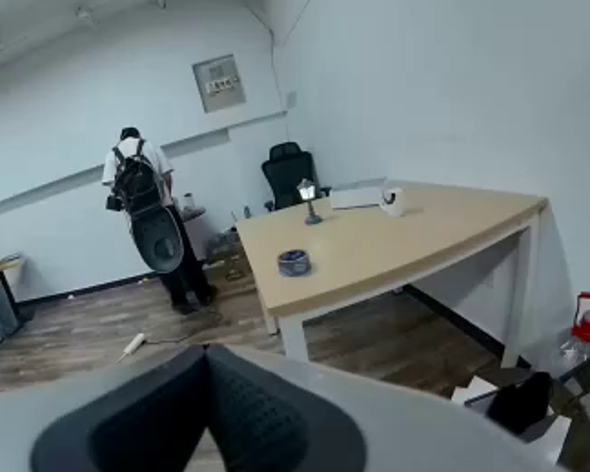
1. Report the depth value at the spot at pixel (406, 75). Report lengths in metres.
I'd estimate 1.284m.
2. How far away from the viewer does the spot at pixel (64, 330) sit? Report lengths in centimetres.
I'd estimate 193.0cm.
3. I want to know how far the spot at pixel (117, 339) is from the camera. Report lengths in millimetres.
Estimated at 1786mm.
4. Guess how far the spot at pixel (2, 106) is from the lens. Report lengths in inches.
70.1in, roughly.
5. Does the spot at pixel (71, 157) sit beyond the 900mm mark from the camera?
yes
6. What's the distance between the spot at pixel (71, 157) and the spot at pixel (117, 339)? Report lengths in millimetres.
Estimated: 2067mm.
